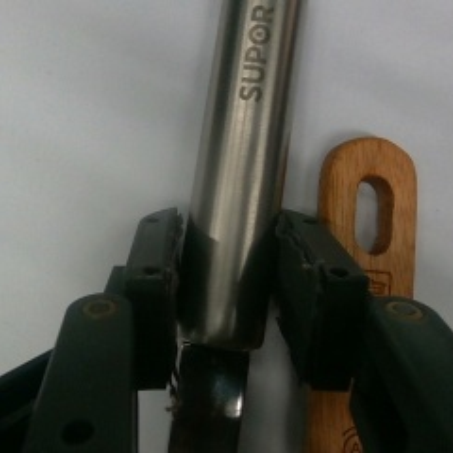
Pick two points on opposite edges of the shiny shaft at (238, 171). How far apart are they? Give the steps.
True size: about 1.9 cm
Opposite edges: (196, 167), (283, 177)
Size in pixels = sqrt((283 - 196)^2 + (177 - 167)^2) = 88 px
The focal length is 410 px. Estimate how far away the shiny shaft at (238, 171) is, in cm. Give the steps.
Distance = focal length * true size / size in pixels = 410 * 1.9 / 88 = 8.9 cm
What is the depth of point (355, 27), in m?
0.114
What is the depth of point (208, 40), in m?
0.114
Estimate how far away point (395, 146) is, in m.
0.106
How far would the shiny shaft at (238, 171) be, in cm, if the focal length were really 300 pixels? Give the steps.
Distance = focal length * true size / size in pixels = 300 * 1.9 / 88 = 6.5 cm
